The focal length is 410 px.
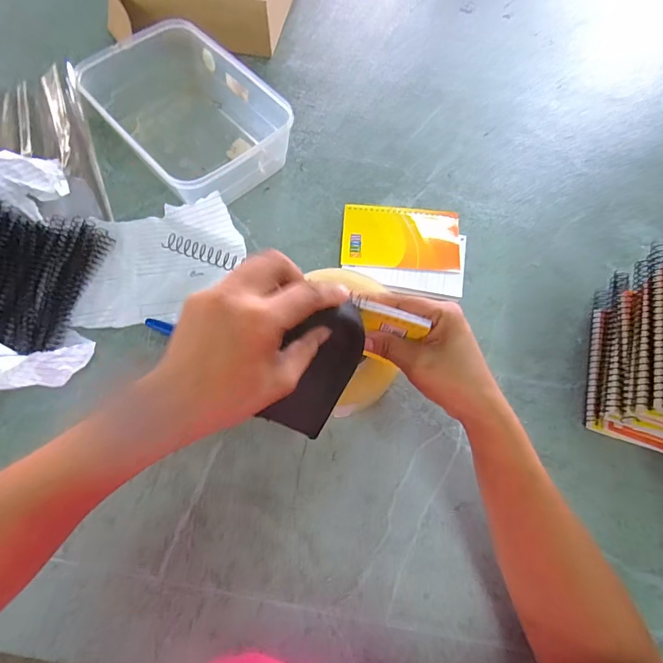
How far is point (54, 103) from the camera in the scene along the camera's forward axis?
1.763ft

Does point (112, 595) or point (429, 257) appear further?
point (429, 257)

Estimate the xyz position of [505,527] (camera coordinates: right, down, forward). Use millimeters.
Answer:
(128, 144, 303)

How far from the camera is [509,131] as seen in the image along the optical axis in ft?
1.794

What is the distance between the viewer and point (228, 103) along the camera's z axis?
1.759ft

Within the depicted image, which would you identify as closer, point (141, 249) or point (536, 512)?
point (536, 512)

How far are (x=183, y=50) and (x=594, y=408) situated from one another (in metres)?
0.627

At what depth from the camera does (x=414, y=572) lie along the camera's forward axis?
0.344m

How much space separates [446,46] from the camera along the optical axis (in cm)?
60.9

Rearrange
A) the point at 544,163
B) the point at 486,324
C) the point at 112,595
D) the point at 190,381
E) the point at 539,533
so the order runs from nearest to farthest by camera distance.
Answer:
the point at 190,381, the point at 539,533, the point at 112,595, the point at 486,324, the point at 544,163

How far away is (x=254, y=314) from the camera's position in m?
0.212

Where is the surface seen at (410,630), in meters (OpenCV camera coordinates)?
(0.063, 0.238, 0.329)

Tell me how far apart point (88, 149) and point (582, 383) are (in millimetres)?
626

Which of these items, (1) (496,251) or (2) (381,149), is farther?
(2) (381,149)

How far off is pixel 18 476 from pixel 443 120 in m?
0.579

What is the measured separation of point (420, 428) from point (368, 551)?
0.115 meters

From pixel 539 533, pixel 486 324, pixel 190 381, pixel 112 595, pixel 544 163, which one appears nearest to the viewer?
pixel 190 381

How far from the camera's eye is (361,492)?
14.40 inches

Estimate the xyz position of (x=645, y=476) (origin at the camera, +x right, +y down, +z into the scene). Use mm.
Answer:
(284, 131, 373)

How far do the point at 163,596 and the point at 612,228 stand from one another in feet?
1.949

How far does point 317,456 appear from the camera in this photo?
376 mm

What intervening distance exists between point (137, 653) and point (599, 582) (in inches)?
13.38

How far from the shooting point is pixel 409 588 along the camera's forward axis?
0.340 meters
